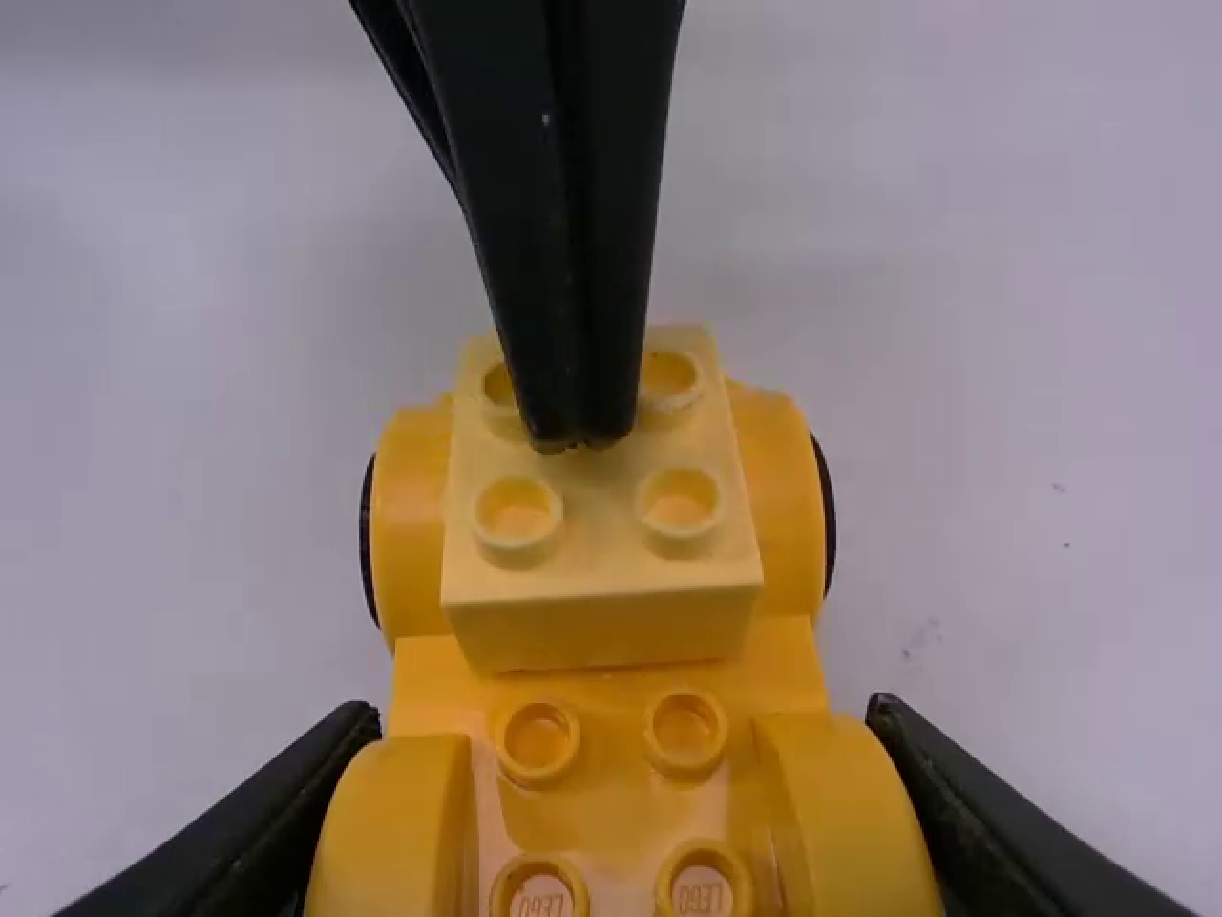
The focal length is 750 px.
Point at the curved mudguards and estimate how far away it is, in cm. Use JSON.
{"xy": [392, 841], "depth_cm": 6.6}
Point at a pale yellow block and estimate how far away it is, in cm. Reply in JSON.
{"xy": [602, 553], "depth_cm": 7.4}
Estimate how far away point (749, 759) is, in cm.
7.9
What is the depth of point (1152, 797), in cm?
10.0
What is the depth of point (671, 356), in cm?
8.7
